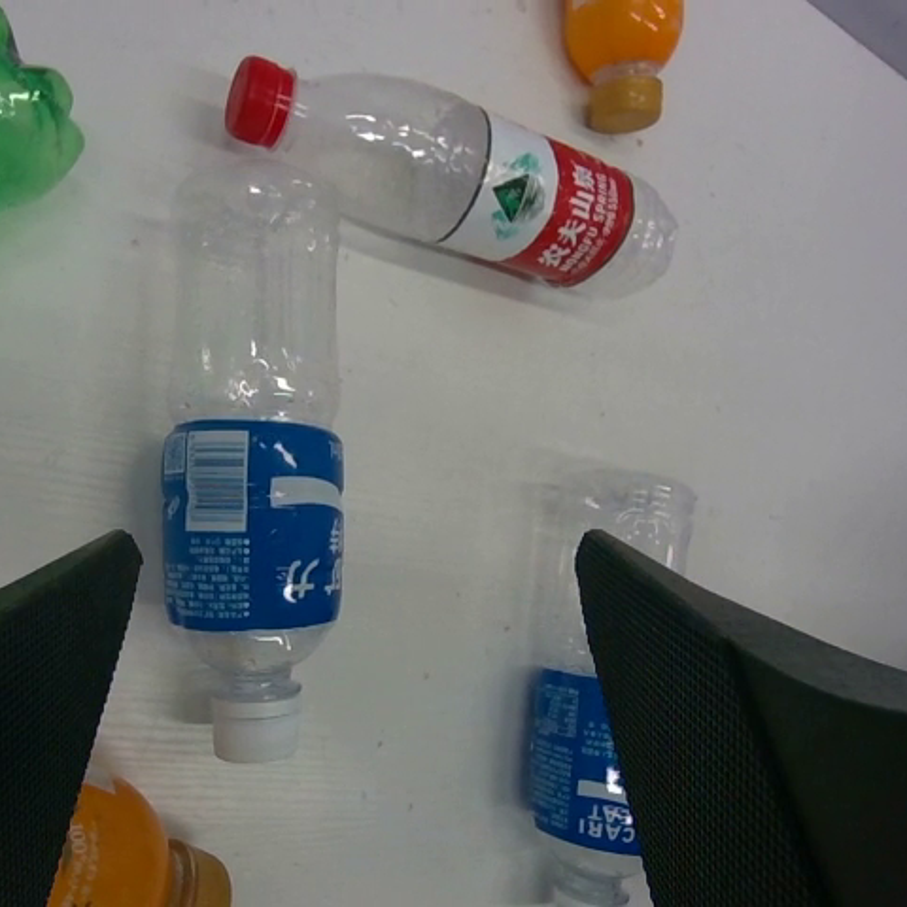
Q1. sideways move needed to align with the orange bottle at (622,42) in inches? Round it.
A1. 5 inches to the right

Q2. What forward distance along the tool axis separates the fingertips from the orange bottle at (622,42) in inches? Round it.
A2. 14 inches

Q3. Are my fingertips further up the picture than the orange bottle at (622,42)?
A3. no

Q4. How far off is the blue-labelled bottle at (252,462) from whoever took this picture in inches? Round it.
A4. 9 inches

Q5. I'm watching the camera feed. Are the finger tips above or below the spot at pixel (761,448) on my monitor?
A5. below

